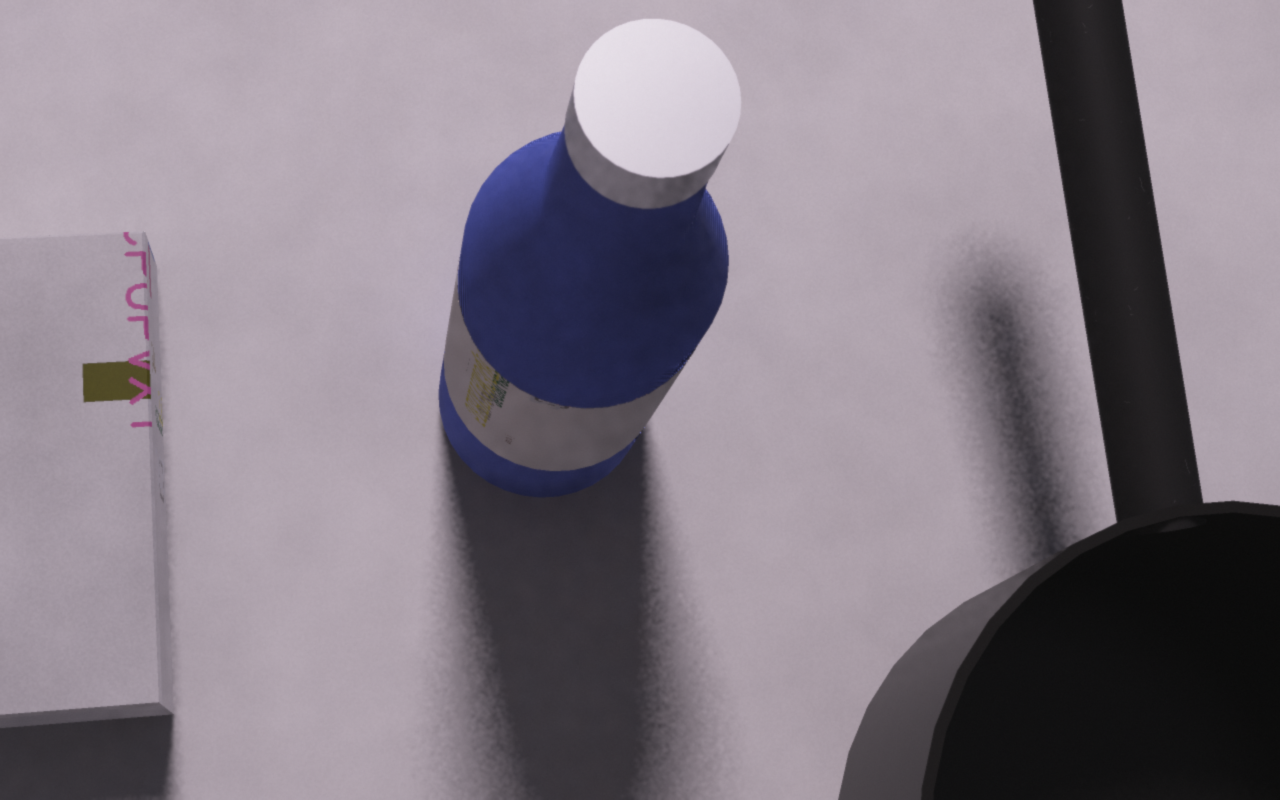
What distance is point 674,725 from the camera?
1.813 feet

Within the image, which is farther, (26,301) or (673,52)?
(26,301)

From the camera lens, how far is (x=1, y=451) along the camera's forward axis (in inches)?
20.11

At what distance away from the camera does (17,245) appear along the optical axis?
0.524 m

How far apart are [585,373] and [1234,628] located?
25.3 centimetres

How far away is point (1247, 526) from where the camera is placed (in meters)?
0.503

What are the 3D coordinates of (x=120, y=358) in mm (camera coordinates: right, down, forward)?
(-139, -11, 521)

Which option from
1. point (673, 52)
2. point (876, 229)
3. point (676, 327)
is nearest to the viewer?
point (673, 52)

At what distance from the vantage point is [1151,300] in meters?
0.489

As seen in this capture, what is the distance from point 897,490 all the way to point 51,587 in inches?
9.47

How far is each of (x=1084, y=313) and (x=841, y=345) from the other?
101mm

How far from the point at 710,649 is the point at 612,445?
0.084 metres

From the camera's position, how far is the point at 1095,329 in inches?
19.47

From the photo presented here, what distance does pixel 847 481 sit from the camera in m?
0.576

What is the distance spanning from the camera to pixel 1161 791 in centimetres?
56.4

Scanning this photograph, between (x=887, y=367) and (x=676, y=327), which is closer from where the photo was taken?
(x=676, y=327)

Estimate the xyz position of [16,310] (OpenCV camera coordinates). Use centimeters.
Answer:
(-16.6, -2.4, 52.0)

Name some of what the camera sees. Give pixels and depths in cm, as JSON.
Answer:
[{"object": "bottle", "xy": [591, 266], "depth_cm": 39.4}]
